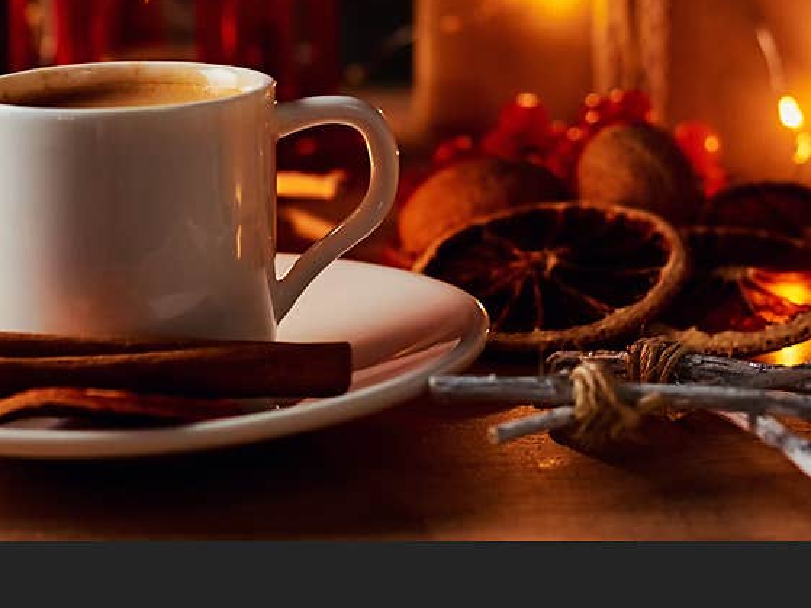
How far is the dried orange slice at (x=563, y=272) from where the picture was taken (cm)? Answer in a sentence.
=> Along the camera's viewing axis, the dried orange slice at (x=563, y=272) is 56.8 cm out.
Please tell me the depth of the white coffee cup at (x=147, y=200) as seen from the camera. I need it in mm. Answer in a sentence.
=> The white coffee cup at (x=147, y=200) appears at a camera distance of 487 mm.
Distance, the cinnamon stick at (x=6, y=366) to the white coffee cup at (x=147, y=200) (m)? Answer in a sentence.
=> The cinnamon stick at (x=6, y=366) and the white coffee cup at (x=147, y=200) sit about 0.038 m from each other.
